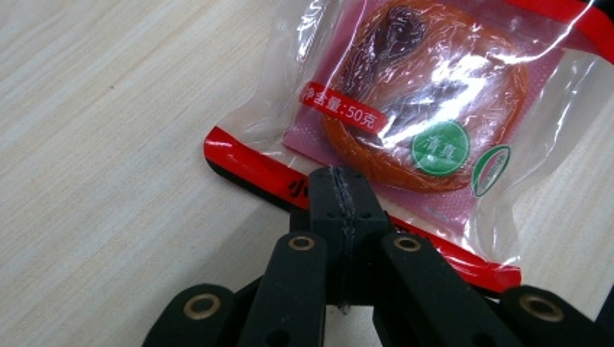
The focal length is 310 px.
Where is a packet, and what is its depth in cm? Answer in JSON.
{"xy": [425, 91], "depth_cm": 8.0}
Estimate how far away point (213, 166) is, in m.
0.113
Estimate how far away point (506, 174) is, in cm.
12.2
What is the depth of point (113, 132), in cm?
11.7
